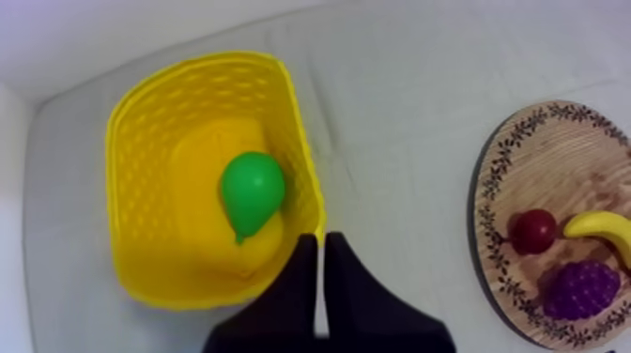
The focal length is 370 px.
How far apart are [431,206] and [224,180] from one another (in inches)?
8.82

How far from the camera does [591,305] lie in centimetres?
29.5

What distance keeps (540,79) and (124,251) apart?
1.813ft

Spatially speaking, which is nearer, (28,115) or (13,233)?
(13,233)

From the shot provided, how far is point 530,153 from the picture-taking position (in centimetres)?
39.0

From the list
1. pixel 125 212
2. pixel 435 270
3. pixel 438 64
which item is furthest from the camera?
pixel 438 64

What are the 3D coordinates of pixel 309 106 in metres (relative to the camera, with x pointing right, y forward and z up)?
(-0.007, 0.439, 0.089)

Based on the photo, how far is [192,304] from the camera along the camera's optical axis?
0.852ft

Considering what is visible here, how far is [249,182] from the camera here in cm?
34.3

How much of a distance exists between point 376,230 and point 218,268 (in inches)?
6.87

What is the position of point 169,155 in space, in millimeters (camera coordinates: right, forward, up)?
(-172, 405, 28)

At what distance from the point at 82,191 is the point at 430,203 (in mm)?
452

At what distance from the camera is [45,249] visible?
406mm

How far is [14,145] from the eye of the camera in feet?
1.449

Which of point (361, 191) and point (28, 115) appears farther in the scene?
point (28, 115)

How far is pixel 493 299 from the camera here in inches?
13.78

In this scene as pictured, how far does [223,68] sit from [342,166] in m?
0.172

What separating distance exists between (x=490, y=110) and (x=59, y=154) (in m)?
0.612

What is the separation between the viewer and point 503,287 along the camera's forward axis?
0.342 m

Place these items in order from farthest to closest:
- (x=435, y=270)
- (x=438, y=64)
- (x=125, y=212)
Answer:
(x=438, y=64)
(x=435, y=270)
(x=125, y=212)

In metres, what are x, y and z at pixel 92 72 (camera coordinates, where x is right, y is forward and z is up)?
(-0.350, 0.475, 0.167)

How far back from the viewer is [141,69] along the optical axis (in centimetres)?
47.7

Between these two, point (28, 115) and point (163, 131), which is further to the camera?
point (28, 115)
